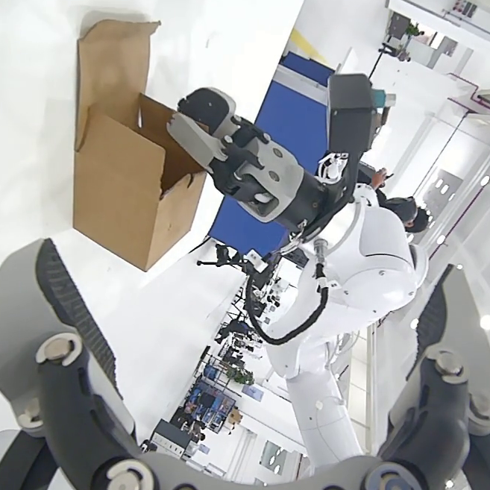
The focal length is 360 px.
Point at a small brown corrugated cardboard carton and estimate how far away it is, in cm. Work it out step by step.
Pixel: (136, 192)
Edge pixels: (135, 266), (144, 22)
Size in pixels = sqrt((144 - 135)^2 + (266 - 22)^2) = 244 px
Real size ≈ 19.8 cm
Distance = focal length * real size / size in pixels = 360 * 19.8 / 244 = 29.2 cm
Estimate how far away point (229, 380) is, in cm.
577.6
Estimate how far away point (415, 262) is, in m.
0.36
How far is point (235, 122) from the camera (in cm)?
31.8
